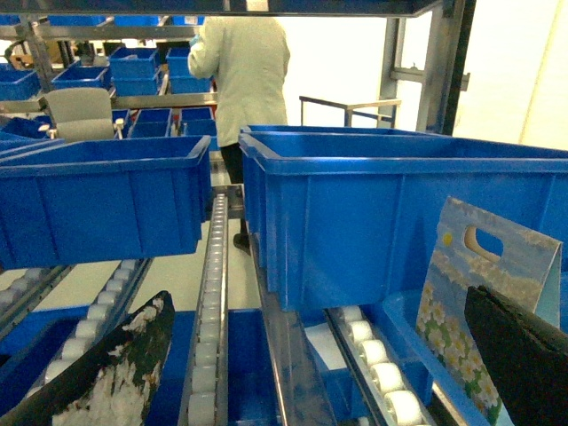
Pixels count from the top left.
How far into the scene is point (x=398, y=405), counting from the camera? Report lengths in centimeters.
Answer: 30.1 centimeters.
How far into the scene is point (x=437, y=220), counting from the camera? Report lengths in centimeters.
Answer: 39.6 centimeters.
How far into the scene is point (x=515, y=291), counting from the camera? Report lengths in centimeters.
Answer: 24.5 centimeters.
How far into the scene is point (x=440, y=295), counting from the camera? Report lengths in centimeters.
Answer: 32.6 centimeters.
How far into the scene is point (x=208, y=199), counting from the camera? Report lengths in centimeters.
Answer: 90.0 centimeters.
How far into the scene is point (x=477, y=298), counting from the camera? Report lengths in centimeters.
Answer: 9.9 centimeters.
